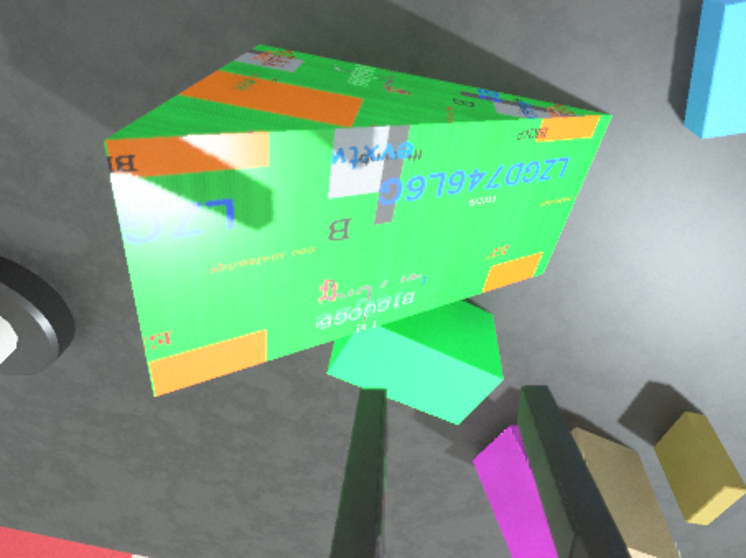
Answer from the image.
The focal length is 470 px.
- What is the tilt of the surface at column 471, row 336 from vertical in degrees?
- 0 degrees
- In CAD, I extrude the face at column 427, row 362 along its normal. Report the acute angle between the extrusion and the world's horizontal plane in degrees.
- 90 degrees
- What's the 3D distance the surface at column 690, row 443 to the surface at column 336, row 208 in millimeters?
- 301 mm
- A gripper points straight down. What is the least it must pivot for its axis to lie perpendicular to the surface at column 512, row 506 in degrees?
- 67 degrees
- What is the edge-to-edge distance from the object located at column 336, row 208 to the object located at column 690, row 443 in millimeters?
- 163 mm
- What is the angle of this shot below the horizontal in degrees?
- 53 degrees
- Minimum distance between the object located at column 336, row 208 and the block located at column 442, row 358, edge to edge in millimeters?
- 11 mm
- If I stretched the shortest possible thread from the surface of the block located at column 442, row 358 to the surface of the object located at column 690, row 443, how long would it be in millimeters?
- 163 mm
